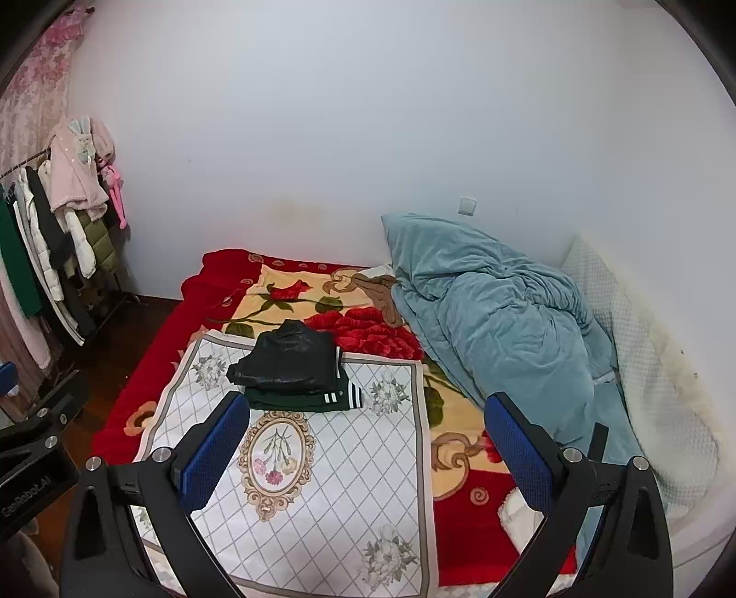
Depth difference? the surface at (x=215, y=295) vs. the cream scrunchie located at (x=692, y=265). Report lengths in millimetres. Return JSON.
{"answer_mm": null}
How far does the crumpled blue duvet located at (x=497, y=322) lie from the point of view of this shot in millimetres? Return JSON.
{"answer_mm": 906}
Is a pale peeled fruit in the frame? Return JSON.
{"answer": false}
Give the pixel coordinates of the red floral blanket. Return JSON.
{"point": [460, 520]}
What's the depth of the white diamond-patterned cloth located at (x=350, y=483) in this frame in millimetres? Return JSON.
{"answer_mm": 663}
